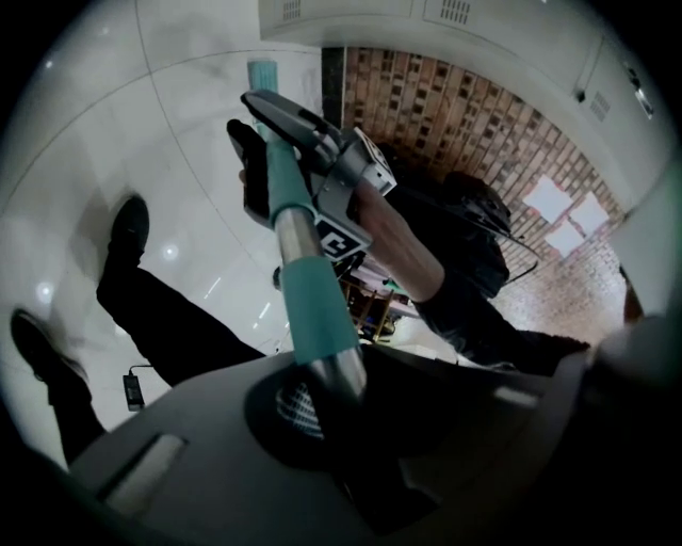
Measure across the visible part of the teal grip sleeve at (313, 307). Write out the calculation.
Physical span ≈ 5.8 cm
Endpoints: (297, 259), (329, 355)
Span in pixels = √((329 - 297)² + (355 - 259)²) = 101 px
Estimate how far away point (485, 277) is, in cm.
63.8
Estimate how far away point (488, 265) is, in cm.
63.4
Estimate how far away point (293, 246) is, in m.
0.099
